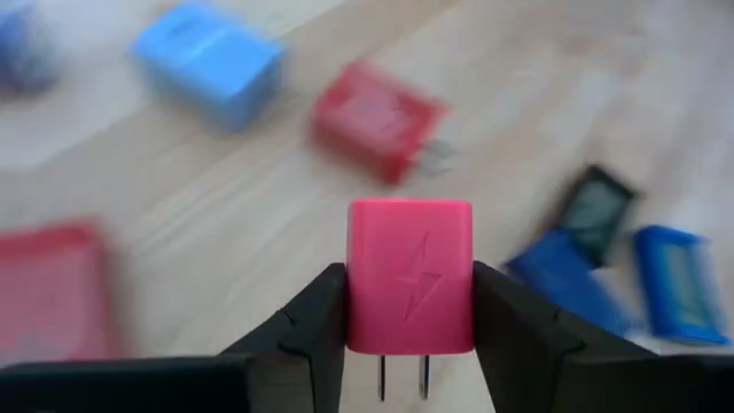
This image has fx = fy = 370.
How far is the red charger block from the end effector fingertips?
20 millimetres
